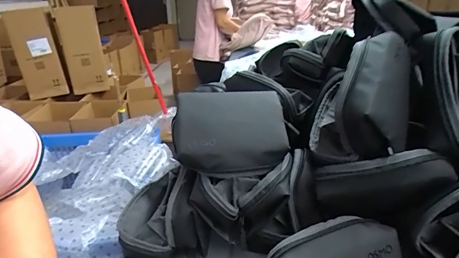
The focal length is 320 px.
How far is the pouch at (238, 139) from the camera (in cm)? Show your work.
Endpoints: (172, 136), (287, 136)
True span ≈ 17.2 cm
Span in the image = 287 - 172 = 115 px
Distance = focal length × true span / span in the image = 320 × 17.2 / 115 = 47.9 cm
